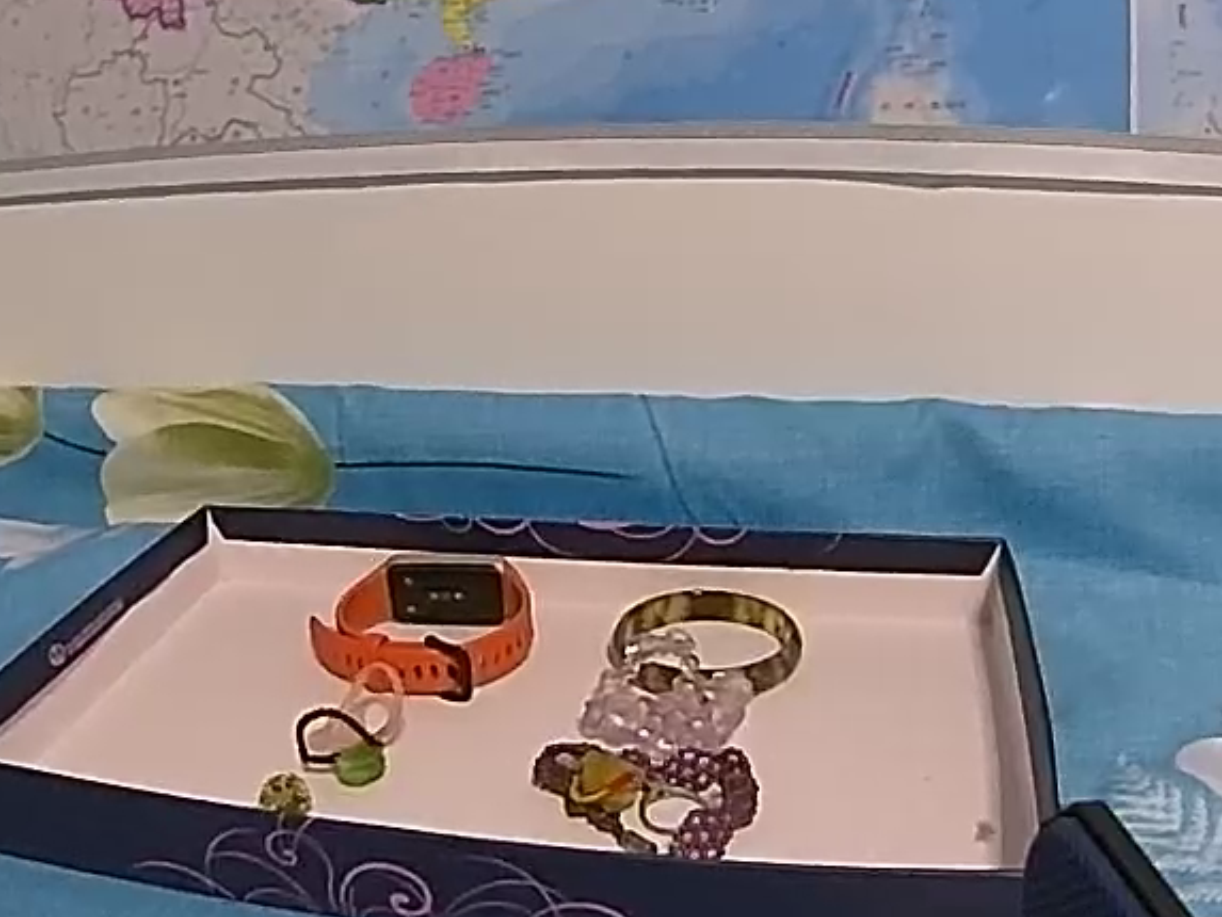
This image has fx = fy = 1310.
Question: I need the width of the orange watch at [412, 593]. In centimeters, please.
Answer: About 7.2 centimeters.

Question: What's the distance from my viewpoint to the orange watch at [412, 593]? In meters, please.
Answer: About 0.451 meters.

